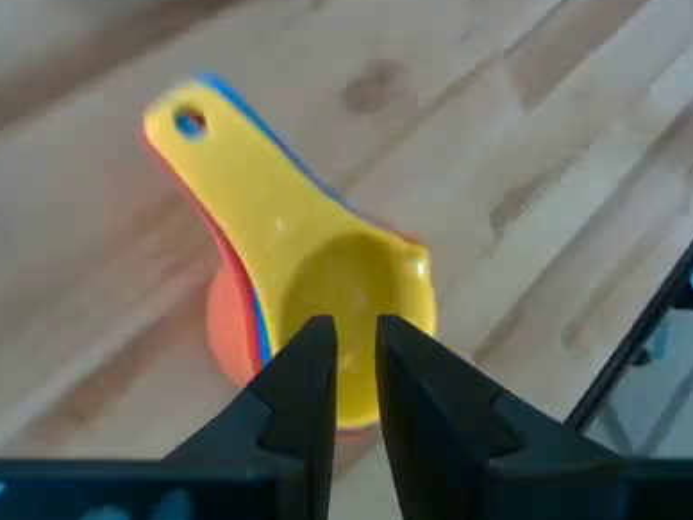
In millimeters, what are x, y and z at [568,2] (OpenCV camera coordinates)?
(144, -168, 381)

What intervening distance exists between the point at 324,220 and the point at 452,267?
0.142 metres

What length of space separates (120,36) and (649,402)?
2038 millimetres

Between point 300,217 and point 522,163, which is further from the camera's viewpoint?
point 522,163

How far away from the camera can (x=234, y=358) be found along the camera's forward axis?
9.39 inches

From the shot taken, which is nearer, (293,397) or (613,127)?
(293,397)

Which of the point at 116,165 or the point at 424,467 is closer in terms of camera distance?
the point at 424,467

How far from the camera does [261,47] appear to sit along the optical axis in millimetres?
253

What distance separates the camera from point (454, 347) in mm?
327

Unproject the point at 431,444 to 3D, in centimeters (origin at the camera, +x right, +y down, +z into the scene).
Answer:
(1.1, 2.3, 7.5)

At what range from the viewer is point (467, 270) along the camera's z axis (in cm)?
33.1

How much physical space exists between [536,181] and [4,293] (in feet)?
0.976

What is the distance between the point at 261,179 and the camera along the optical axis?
0.190 metres

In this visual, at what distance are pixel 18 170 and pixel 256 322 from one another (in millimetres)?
102

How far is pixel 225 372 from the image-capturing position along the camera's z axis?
0.248 meters

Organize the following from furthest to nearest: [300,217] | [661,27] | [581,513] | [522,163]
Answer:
[661,27] → [522,163] → [300,217] → [581,513]

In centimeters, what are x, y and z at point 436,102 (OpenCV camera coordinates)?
(4.8, -8.5, 31.4)

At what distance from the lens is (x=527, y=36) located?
1.172 ft

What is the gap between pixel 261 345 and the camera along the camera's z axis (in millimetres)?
193

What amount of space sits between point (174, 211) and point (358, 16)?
5.33 inches

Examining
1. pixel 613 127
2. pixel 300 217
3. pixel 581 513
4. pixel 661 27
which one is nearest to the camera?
pixel 581 513

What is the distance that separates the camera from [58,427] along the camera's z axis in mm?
210

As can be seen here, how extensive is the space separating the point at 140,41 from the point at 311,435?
0.205 meters
